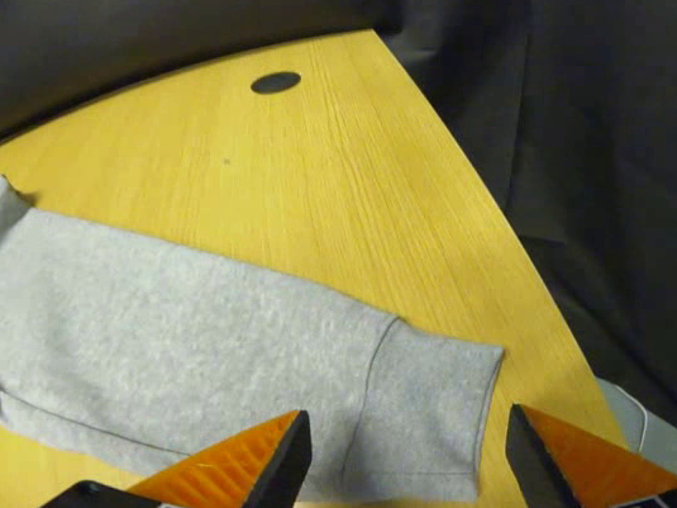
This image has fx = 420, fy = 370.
| the spot at (429, 273) depth from viewpoint | 247 mm |
| further back: the spot at (600, 487) or the spot at (218, 248) | the spot at (218, 248) |
| nearer to lens (the spot at (254, 180) / the spot at (492, 171)) | the spot at (254, 180) |
| the spot at (91, 189) rearward offset from the spot at (195, 370) | 150 mm |
| Distance (the spot at (492, 171), the spot at (429, 273)) | 770 mm |
| range the spot at (254, 180) to the spot at (91, 189) | 190 mm |
